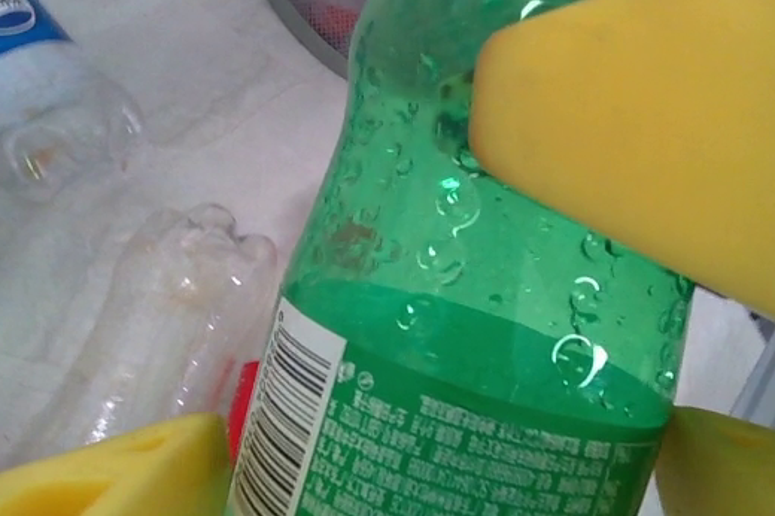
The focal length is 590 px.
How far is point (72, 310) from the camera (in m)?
0.246
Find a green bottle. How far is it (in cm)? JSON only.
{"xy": [462, 400], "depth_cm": 6.5}
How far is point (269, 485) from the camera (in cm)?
7.5
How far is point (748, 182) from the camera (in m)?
0.045
